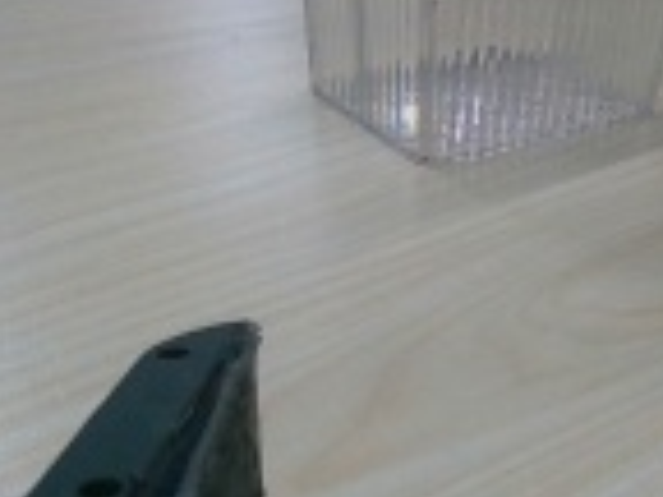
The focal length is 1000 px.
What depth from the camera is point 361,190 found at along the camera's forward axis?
296 millimetres

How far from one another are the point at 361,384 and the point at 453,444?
27mm

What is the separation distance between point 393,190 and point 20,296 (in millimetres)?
108

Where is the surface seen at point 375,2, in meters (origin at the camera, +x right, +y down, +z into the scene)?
(0.014, -0.073, 0.305)

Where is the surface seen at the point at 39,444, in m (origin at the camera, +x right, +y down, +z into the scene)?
(-0.056, 0.038, 0.200)

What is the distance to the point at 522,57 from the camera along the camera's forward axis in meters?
0.30

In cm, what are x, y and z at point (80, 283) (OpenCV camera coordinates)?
(-6.0, 0.9, 25.2)

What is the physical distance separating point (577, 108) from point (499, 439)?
16.1 cm

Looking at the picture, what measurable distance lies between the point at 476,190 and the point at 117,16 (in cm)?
21.4

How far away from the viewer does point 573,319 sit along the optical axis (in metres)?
0.23

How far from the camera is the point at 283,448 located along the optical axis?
19.6cm

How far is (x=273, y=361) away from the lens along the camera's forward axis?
0.22 metres

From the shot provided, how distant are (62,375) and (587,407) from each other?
11.1 centimetres

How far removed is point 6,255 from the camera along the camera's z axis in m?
0.26

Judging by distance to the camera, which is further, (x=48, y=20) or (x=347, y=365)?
(x=48, y=20)

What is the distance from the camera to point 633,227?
0.28 meters

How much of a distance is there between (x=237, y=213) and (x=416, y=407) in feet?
0.32

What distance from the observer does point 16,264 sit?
0.852 ft

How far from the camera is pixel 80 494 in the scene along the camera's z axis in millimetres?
69
